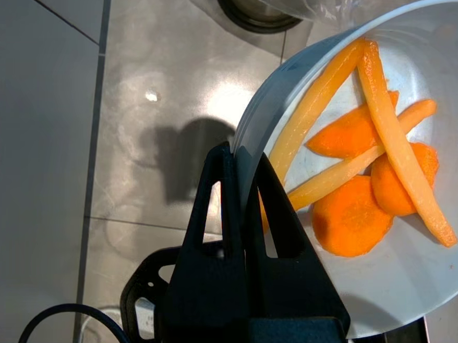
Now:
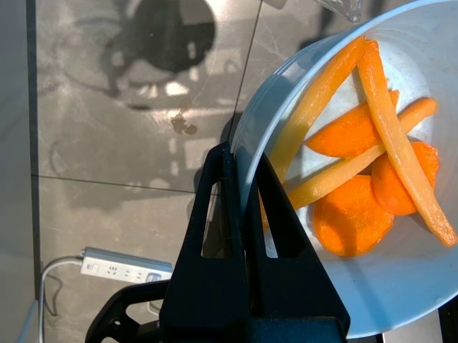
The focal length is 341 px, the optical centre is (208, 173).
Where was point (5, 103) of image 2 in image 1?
[73, 123]
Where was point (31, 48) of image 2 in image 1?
[96, 104]
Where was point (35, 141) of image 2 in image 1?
[91, 182]
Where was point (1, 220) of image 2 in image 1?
[56, 224]
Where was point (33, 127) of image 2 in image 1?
[90, 171]
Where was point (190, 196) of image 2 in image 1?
hidden
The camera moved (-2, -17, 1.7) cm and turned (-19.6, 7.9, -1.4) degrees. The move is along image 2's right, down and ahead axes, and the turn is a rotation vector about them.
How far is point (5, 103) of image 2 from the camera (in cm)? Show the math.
Same point in image 1: (73, 123)
Lens distortion: small
Without the rotation = (73, 123) rotated by (19.6, -7.9, 1.4) degrees = (-4, -22)
Shift in y = -22 − 103 = -125 px
Pixels from centre = -22 − 173 = -195 px
Depth = (focal length × move down − pixels from centre × move ahead) / shift = (341 × (-17) − (-195) × 1.7) / (-125) = (-5797 − (-331.5)) / (-125) = -5465.5 / (-125) = 43.7 cm
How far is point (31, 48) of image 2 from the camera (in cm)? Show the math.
Same point in image 1: (96, 104)
Lens distortion: small
Without the rotation = (96, 104) rotated by (19.6, -7.9, 1.4) degrees = (22, -46)
Shift in y = -46 − 48 = -94 px
Pixels from centre = -46 − 173 = -219 px
Depth = (focal length × move down − pixels from centre × move ahead) / shift = (341 × (-17) − (-219) × 1.7) / (-94) = (-5797 − (-372.3)) / (-94) = -5424.7 / (-94) = 57.7 cm
